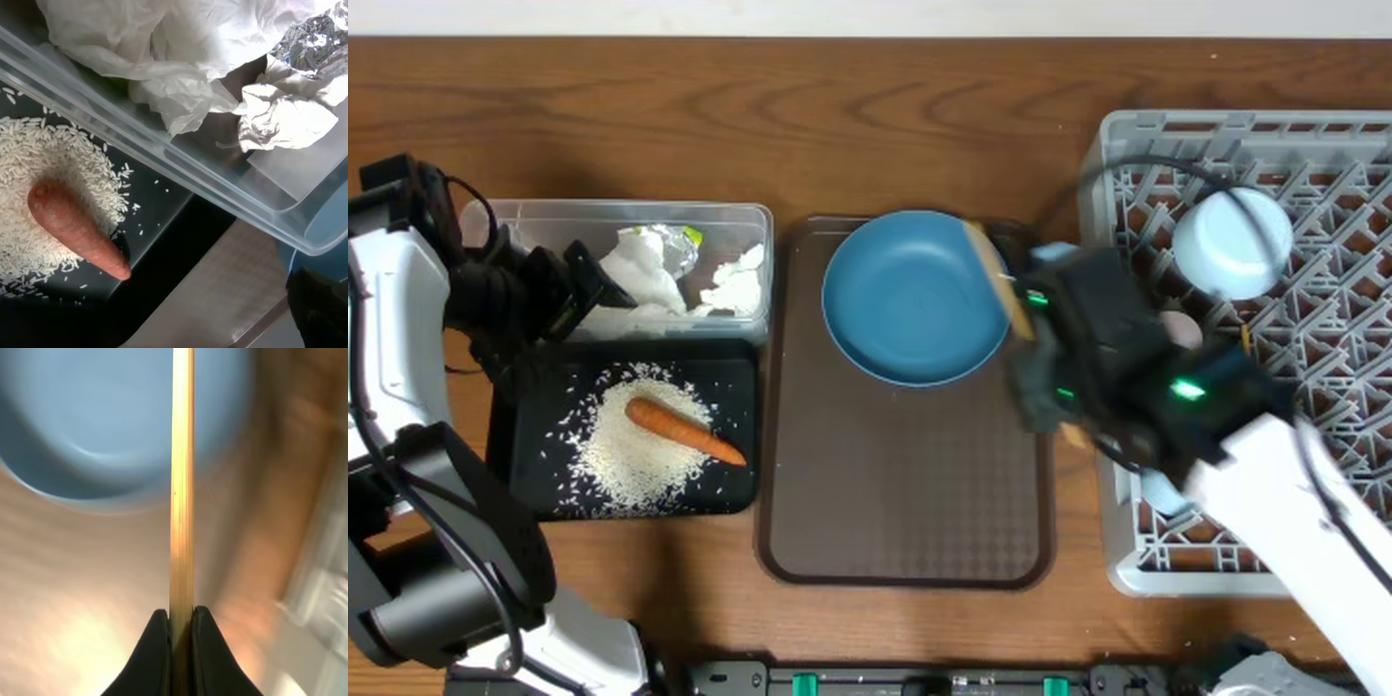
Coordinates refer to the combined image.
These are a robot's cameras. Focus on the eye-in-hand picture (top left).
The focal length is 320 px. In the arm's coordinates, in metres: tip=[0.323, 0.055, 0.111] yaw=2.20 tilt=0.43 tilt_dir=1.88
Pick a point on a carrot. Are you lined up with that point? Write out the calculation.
Carrot: pixel (78, 229)
Spot straight below the gripper: (60, 127)
Gap right in the image ~ -0.001 m
Gap up in the image ~ -0.055 m
Image right, in the arm's axes = (cos(yaw), sin(yaw)) = (cos(2.20), sin(2.20)) = (-0.589, 0.808)
Image up, in the arm's axes = (-sin(yaw), cos(yaw)) = (-0.808, -0.589)
Move = gap right * image right + gap up * image up = -0.001 * (-0.589, 0.808) + (-0.055) * (-0.808, -0.589) = (0.045, 0.032) m
Goal = tip + move = (0.323, 0.055) + (0.045, 0.032) = (0.368, 0.087) m
Length of the move = sqrt(0.045**2 + 0.032**2) = 0.055 m
Lined up (within 0.02 m)? 0.055 >= 0.02, so no
